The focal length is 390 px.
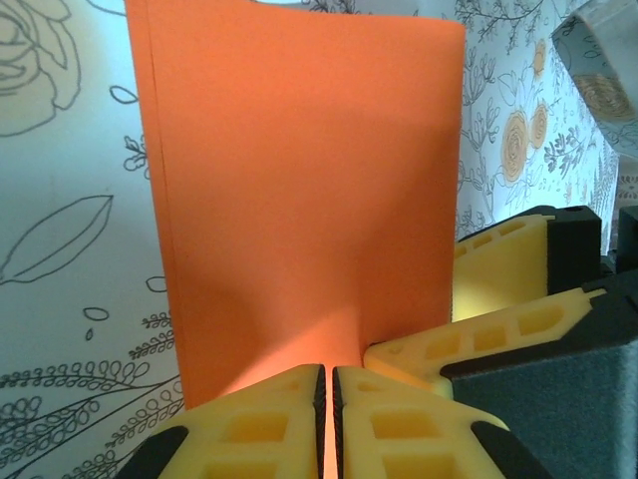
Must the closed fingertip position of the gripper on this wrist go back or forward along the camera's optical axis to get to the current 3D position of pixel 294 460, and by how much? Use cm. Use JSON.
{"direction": "back", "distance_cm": 3.8}

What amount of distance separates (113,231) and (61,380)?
0.03 meters

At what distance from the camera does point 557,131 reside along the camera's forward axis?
26.5cm

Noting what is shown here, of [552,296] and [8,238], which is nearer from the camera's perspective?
[8,238]

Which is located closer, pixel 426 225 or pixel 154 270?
pixel 154 270

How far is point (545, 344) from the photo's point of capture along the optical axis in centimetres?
7.9

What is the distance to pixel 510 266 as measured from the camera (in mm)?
143

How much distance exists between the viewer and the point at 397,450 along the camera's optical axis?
0.06 meters

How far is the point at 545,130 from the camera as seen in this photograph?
0.24m

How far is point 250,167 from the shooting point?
0.09 m

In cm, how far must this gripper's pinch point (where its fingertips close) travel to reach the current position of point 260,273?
3.1

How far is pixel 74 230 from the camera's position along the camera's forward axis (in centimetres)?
6.7

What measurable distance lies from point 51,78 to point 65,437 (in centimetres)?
6.3

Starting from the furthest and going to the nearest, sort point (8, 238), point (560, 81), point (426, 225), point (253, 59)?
point (560, 81) → point (426, 225) → point (253, 59) → point (8, 238)

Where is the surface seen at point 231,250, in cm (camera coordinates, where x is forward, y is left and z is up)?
(9.1, 2.1, -0.3)

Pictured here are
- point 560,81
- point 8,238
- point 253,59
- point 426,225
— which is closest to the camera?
point 8,238

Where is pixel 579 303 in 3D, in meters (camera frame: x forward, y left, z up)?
(0.086, -0.058, -0.014)

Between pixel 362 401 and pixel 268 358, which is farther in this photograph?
pixel 268 358

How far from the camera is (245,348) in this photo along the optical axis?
0.10 metres

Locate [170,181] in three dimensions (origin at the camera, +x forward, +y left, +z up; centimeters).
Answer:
(7.8, 3.1, 1.2)

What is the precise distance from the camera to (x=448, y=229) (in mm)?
136

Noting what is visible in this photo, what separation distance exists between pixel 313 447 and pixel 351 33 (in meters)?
0.10

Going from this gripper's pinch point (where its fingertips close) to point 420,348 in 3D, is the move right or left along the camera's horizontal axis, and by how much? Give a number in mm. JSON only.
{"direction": "right", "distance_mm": 24}

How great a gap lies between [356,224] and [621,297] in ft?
0.21

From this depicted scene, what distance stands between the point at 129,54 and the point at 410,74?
7.7 centimetres

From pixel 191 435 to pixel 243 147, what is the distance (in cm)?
5.9

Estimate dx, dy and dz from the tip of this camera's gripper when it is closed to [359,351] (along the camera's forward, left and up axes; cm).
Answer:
(3.0, -1.0, -0.1)
